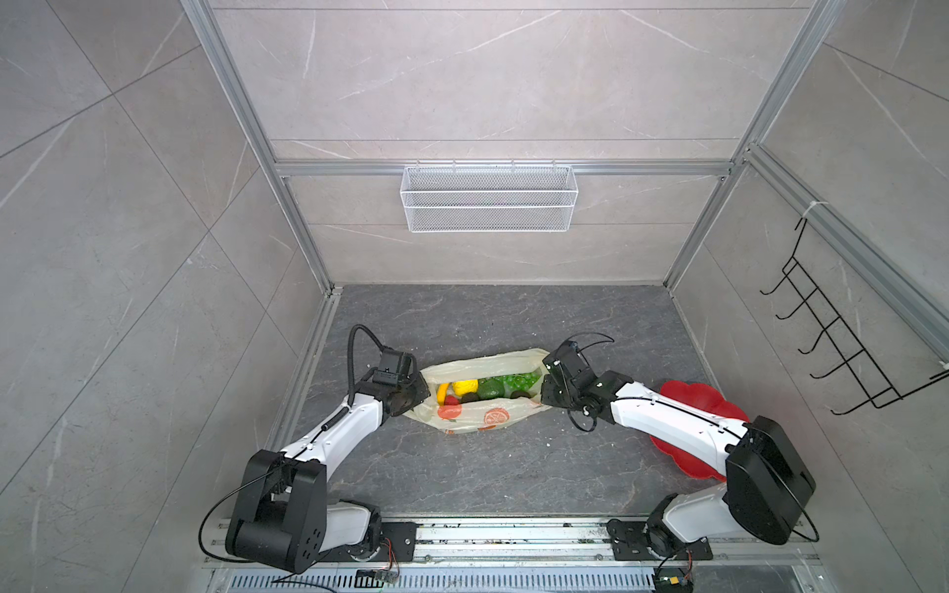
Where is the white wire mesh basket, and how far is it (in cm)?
(430, 202), 90.3 cm
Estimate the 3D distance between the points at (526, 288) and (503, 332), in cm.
20.4
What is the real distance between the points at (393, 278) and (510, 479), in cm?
76.2
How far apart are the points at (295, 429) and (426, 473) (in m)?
0.36
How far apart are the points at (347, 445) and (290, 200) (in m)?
0.76
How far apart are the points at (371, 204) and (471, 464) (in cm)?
75.1
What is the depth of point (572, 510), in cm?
79.5
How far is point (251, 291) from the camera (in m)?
0.88
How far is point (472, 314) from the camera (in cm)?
115.3
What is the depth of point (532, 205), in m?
0.90
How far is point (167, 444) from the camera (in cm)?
65.2
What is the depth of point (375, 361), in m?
1.04
